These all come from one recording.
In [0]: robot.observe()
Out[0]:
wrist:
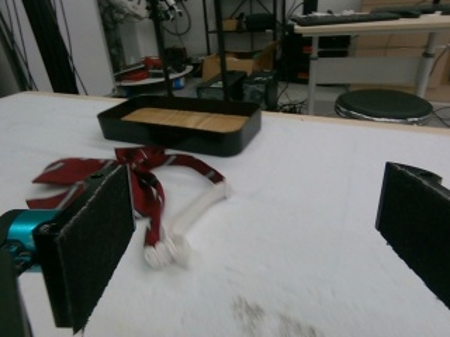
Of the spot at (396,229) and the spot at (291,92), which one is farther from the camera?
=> the spot at (291,92)
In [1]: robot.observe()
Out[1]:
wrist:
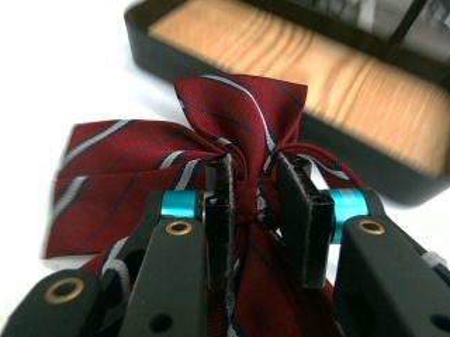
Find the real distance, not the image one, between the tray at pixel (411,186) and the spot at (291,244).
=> 3.6 inches
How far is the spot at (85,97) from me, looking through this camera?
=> 6.9 inches
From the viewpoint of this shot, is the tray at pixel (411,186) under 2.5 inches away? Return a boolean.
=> false
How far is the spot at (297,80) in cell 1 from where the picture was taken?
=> 7.4 inches
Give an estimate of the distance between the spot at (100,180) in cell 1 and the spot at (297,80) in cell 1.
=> 5.3 inches
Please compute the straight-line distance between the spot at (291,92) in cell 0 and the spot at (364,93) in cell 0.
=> 61.3 inches
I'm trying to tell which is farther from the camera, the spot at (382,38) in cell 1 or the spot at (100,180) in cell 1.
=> the spot at (382,38) in cell 1
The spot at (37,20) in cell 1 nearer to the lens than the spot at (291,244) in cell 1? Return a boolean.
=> false
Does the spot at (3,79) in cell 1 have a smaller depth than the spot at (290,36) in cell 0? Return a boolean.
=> true
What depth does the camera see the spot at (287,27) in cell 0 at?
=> 104.6 inches
